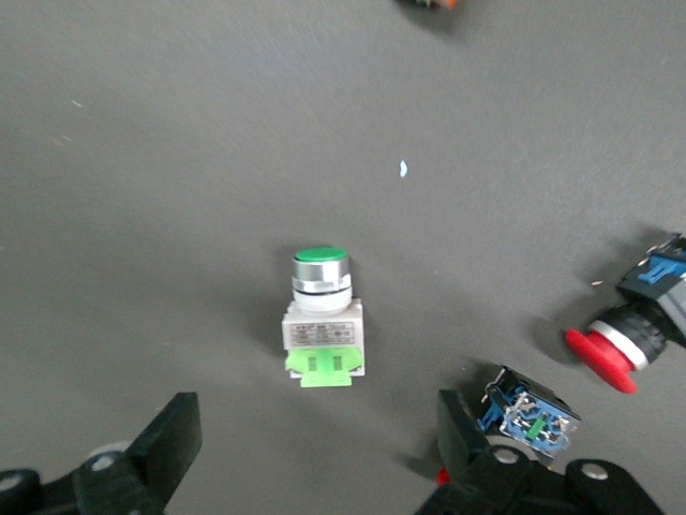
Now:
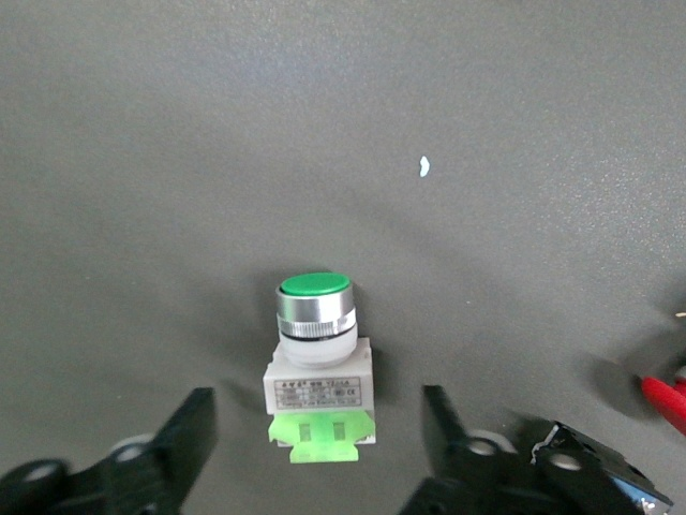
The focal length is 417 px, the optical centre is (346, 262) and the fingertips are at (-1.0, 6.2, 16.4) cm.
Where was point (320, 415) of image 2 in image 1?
[323, 351]
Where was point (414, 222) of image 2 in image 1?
[395, 211]
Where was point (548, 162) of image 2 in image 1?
[495, 167]
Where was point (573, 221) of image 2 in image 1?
[514, 211]
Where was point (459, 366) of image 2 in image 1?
[429, 321]
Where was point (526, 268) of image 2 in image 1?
[479, 247]
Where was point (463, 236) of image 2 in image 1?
[432, 222]
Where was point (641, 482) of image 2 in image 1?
[560, 405]
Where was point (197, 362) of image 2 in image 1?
[228, 314]
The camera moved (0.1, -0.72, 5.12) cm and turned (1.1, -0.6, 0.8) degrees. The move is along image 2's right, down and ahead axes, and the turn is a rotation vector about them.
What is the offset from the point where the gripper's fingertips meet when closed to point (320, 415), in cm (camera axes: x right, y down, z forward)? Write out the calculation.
Match in image 1: (323, 351)
Lens distortion: small
Without the rotation = (323, 351) rotated by (-1.1, 0.6, -0.8) degrees = (329, 360)
Disparity in y = 360 - 415 = -55 px
Pixels from centre = 360 - 262 = 98 px
Depth = (focal length * move down - pixels from centre * move ahead) / disparity = (417 * (-0.72) - 98 * 5.12) / (-55) = (-300.24 - 501.76) / (-55) = -802 / (-55) = 14.6 cm
Right of the camera = (x - centre x) * depth / focal length = (320 - 346) * 14.6 / 417 = -0.9 cm
Down from the camera = (y - centre y) * depth / focal length = (415 - 262) * 14.6 / 417 = 5.4 cm
From the fingertips = (right, down, depth) - fingertips = (-0.9, 5.4, 14.6) - (-1.0, 6.2, 16.4) = (0.1, -0.8, -1.8) cm
Is that point where the fingertips would close? yes
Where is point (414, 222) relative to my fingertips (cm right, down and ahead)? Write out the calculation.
Match in image 1: (395, 211)
Lens distortion: small
Without the rotation = (395, 211) rotated by (-1.1, 0.6, -0.8) degrees = (399, 218)
Disparity in x = 399 - 414 = -15 px
Pixels from centre = 399 - 346 = 53 px
Depth = (focal length * move right - pixels from centre * move ahead) / disparity = (417 * 0.1 - 53 * 5.12) / (-15) = (41.7 - 271.36) / (-15) = -229.66 / (-15) = 15.3 cm
Right of the camera = (x - centre x) * depth / focal length = (414 - 346) * 15.3 / 417 = 2.5 cm
Down from the camera = (y - centre y) * depth / focal length = (222 - 262) * 15.3 / 417 = -1.5 cm
From the fingertips = (right, down, depth) - fingertips = (2.5, -1.5, 15.3) - (-1.0, 6.2, 16.4) = (3.5, -7.7, -1.1) cm
Is that point where the fingertips would close? no
